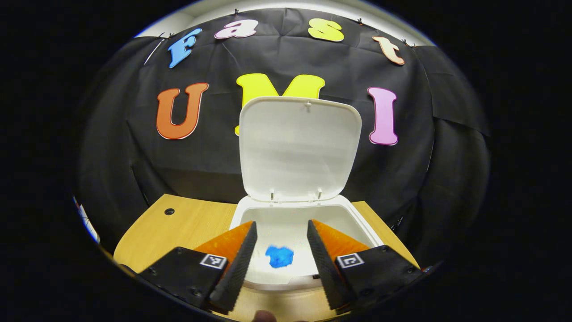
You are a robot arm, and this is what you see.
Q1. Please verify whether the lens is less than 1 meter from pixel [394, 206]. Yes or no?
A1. yes

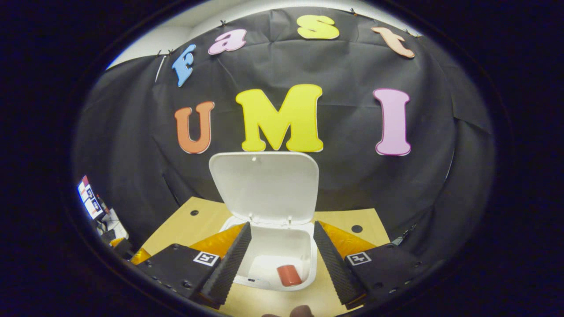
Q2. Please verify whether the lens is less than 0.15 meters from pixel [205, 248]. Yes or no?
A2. yes

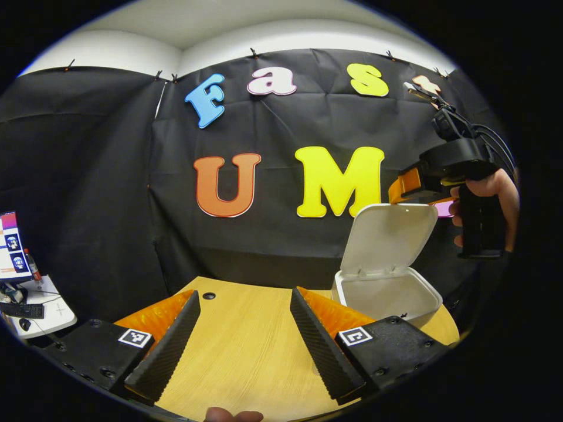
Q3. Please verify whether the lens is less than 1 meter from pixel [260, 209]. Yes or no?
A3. yes

